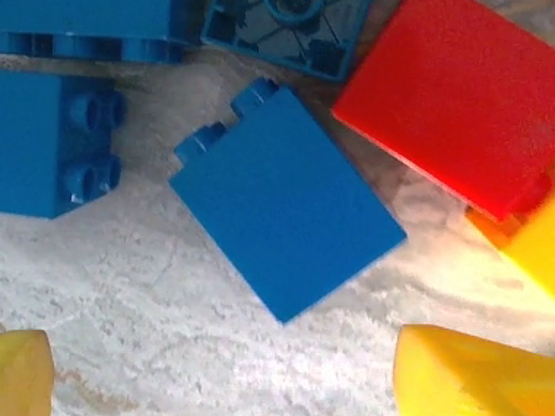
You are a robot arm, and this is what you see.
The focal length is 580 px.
> Is the blue brick near x=281, y=200 aligned with the gripper's pointing axis to within 40 millimeters?
a) Yes
b) No
a)
> Suppose the gripper extends 20 millimeters forward. Do the fingertips end up short of the point level with the blue brick near x=281, y=200?
a) No
b) Yes
b)
